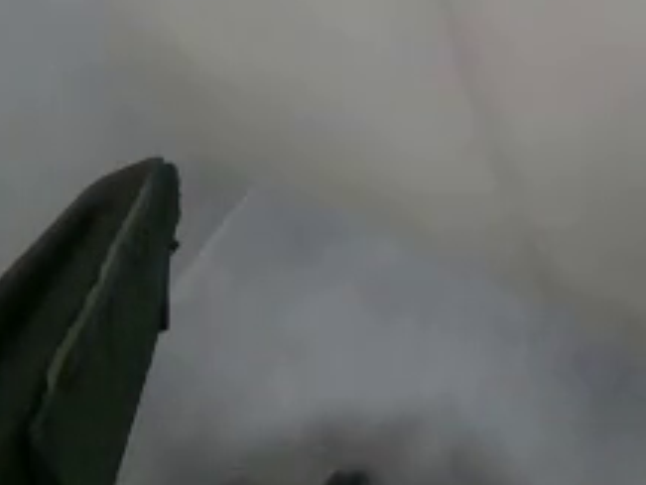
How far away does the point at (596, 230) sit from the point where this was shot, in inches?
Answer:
22.9in
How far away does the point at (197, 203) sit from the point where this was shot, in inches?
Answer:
42.0in
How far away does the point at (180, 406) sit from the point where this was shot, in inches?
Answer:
40.2in
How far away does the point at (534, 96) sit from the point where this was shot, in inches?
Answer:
19.5in
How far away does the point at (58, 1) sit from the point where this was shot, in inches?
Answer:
32.7in
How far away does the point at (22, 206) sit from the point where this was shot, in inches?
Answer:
34.8in
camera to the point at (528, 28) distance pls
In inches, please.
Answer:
17.6in
